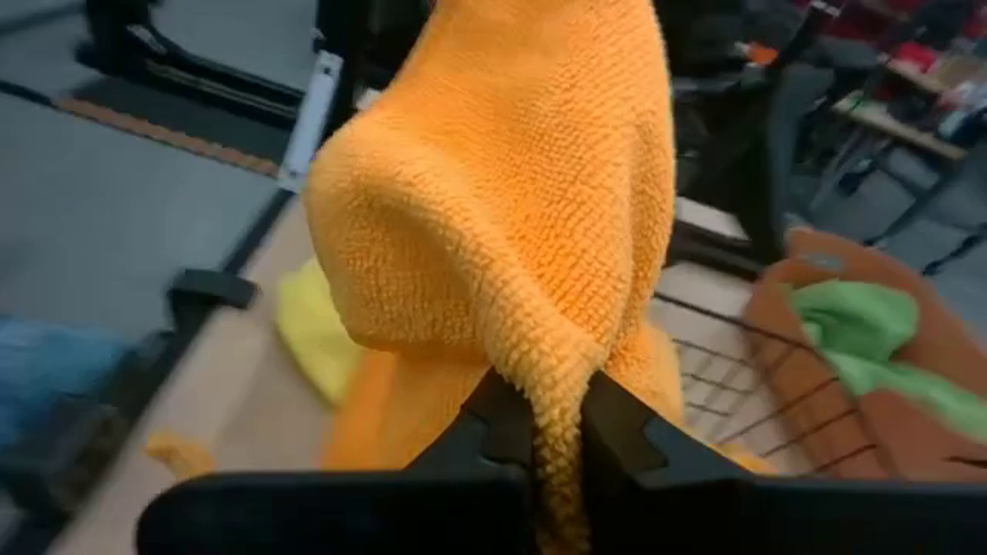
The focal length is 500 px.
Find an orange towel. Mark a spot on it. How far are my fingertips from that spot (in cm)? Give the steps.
Where the fingertips would meet: at (544, 365), depth ≈ 10.9 cm
Orange towel: at (491, 193), depth ≈ 9.9 cm
Ahead = object depth - fingertip depth = 9.9 - 10.9 = -1.0 cm
Right of the fingertips ≈ -1.2 cm
Down from the fingertips ≈ -3.6 cm
Straight-line distance = √(ahead² + right² + down²) = √((-1.0)² + (-1.2)² + (-3.6)²) = 3.9 cm
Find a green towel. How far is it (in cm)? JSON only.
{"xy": [858, 315], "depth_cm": 53.4}
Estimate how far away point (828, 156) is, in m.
3.239
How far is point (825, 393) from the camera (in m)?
0.461
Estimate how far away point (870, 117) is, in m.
2.670
